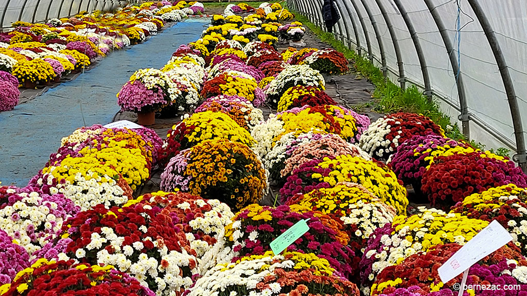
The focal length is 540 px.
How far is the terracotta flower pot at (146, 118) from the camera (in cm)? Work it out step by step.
Endpoints: (137, 118), (155, 118)
True size ≈ 23.9 cm
Apparent size = 155 − 137 = 18 px
Distance from the camera = focal length × true size / apparent size = 540 × 23.9 / 18 = 717.0 cm
